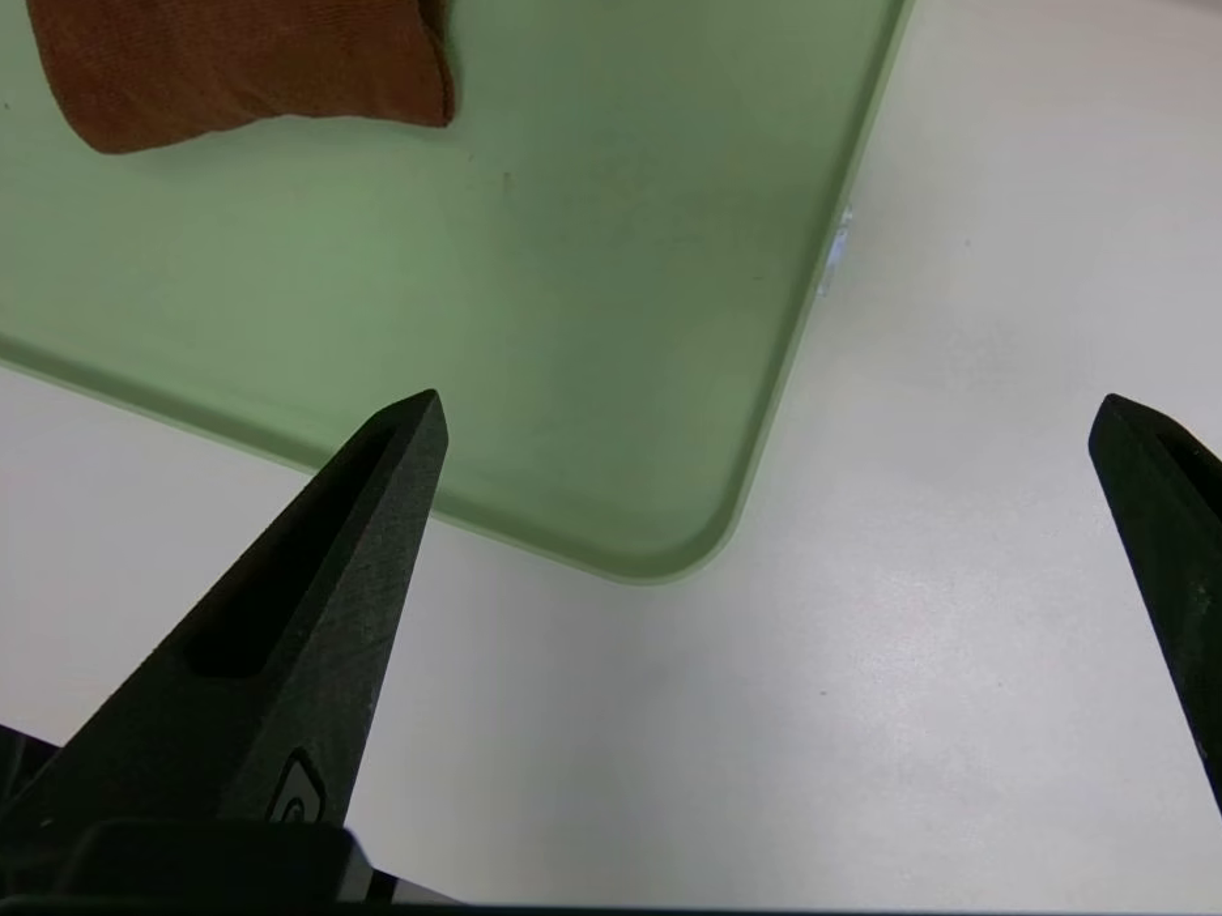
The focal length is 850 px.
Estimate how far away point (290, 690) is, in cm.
7.5
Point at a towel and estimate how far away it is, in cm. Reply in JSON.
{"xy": [177, 60], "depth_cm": 24.1}
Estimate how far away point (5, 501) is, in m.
0.315
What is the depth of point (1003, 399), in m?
0.278
